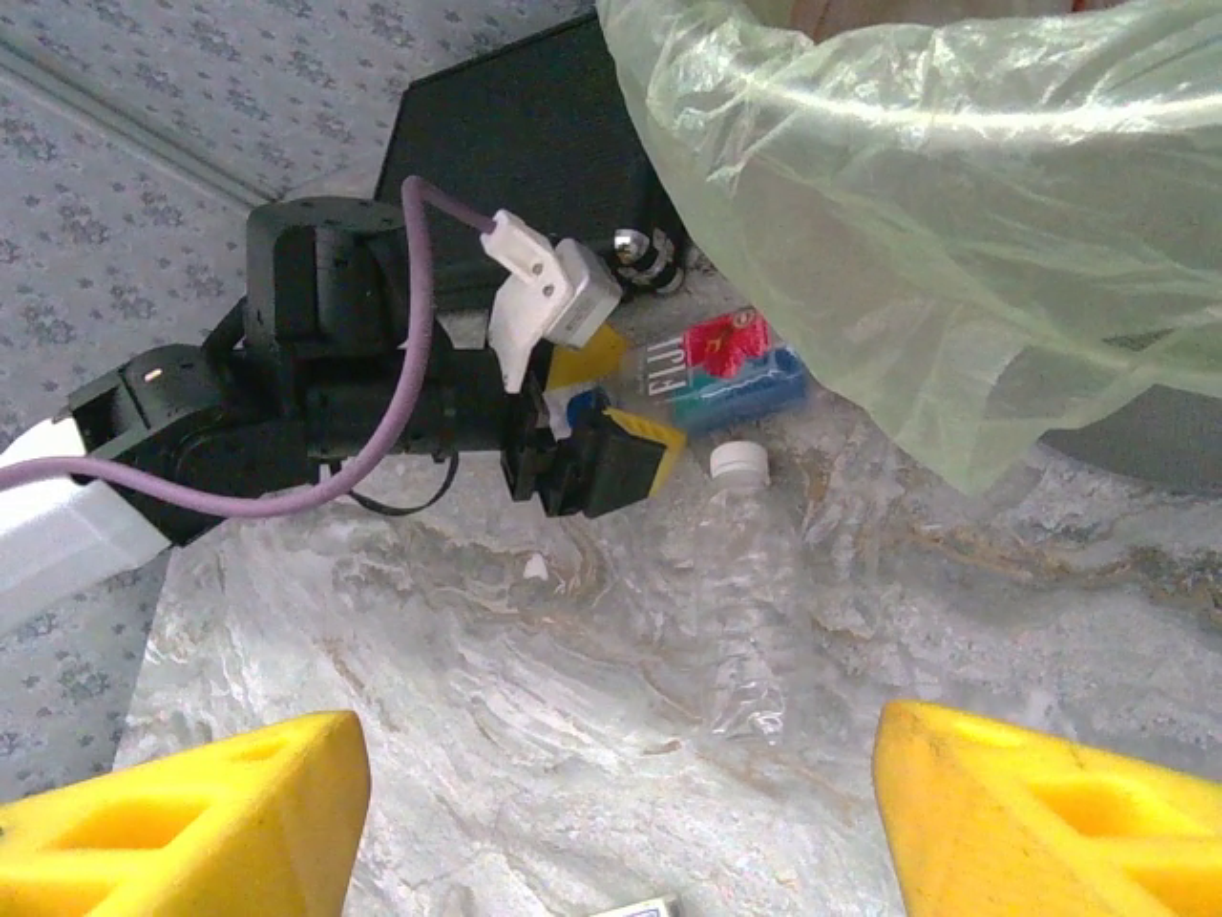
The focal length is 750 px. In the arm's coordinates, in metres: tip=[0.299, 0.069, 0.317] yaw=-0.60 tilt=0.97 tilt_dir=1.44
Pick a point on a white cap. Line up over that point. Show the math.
White cap: pixel (732, 457)
Where the gripper would land: (1000, 750)
Gap right in the picture ≈ -0.101 m
Gap up in the picture ≈ 0.151 m
Picture right, in the arm's axes = (cos(yaw), sin(yaw)) = (cos(-0.60), sin(-0.60)) = (0.825, -0.565)
Picture up, in the arm's axes = (-sin(yaw), cos(yaw)) = (0.565, 0.825)
Move = gap right × picture right + gap up × picture up = -0.101 × (0.825, -0.565) + 0.151 × (0.565, 0.825) = (0.002, 0.182) m
Goal = tip + move = (0.299, 0.069) + (0.002, 0.182) = (0.301, 0.251) m
Length of the move = √(0.002² + 0.182²) = 0.182 m
Lined up already (within 0.02 m)? 0.182 ≥ 0.02, so no
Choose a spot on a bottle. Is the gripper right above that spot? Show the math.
Bottle: pixel (753, 625)
Where the gripper would land: (1000, 750)
Gap right in the picture ≈ -0.111 m
Gap up in the picture ≈ 0.067 m
Picture right, in the arm's axes = (cos(yaw), sin(yaw)) = (cos(-0.60), sin(-0.60)) = (0.825, -0.565)
Picture up, in the arm's axes = (-sin(yaw), cos(yaw)) = (0.565, 0.825)
Move = gap right × picture right + gap up × picture up = -0.111 × (0.825, -0.565) + 0.067 × (0.565, 0.825) = (-0.054, 0.118) m
Goal = tip + move = (0.299, 0.069) + (-0.054, 0.118) = (0.245, 0.187) m
Length of the move = √((-0.054)² + 0.118²) = 0.130 m
Lined up (within 0.02 m)? 0.130 ≥ 0.02, so no
